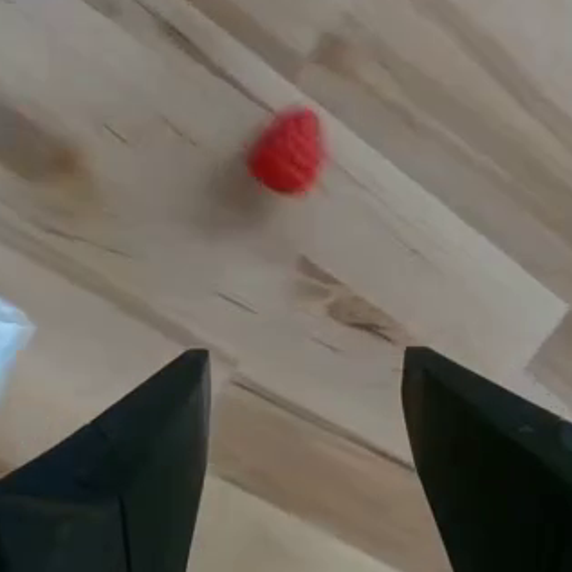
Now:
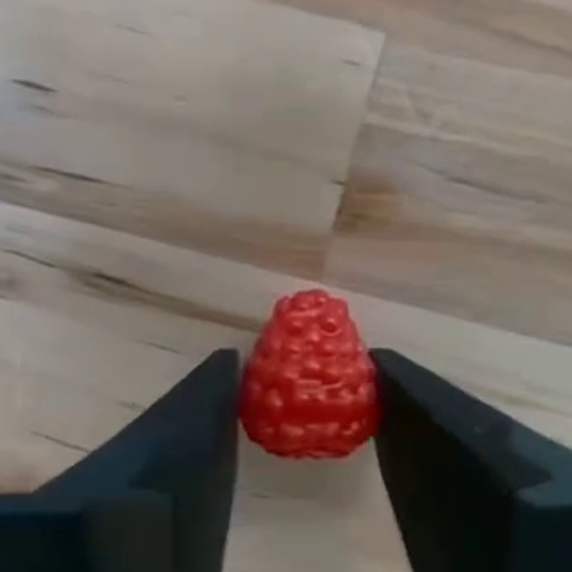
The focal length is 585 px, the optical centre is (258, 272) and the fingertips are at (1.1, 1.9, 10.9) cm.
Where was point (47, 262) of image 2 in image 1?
[146, 8]
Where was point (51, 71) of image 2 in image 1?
out of view
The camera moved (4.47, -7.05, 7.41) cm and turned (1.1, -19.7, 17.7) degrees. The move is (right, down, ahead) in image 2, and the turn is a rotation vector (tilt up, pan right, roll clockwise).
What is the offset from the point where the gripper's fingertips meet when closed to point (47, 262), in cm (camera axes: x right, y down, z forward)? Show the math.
Same point in image 1: (146, 8)
Lens distortion: small
Without the rotation = (146, 8) rotated by (-1.1, 19.7, -17.7) degrees = (275, 43)
Disparity in x = 275 - 47 = 228 px
Pixels from centre = 275 - 258 = 17 px
Depth = (focal length × move right - pixels from centre × move ahead) / disparity = (585 × 4.47 - 17 × 7.41) / 228 = (2614.95 - 125.97) / 228 = 2488.98 / 228 = 10.9 cm
Right of the camera = (x - centre x) × depth / focal length = (47 - 258) × 10.9 / 585 = -3.9 cm
Down from the camera = (y - centre y) × depth / focal length = (262 - 272) × 10.9 / 585 = -0.2 cm
From the fingertips = (right, down, depth) - fingertips = (-3.9, -0.2, 10.9) - (1.1, 1.9, 10.9) = (-5.0, -2.1, 0.0) cm
Is that point where the fingertips would close? no
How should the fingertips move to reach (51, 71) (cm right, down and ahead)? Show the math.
Same point in image 1: out of view, so can't triangulate
Estimated depth ≈ 10.2 cm
Right of the camera = (x - centre x) × depth / focal length = (51 - 258) × 10.2 / 585 = -3.6 cm
Down from the camera = (y - centre y) × depth / focal length = (71 - 272) × 10.2 / 585 = -3.5 cm
From the fingertips = (right, down, depth) - fingertips = (-3.6, -3.5, 10.2) - (1.1, 1.9, 10.9) = (-4.7, -5.4, -0.7) cm
Is that point where the fingertips would close? no
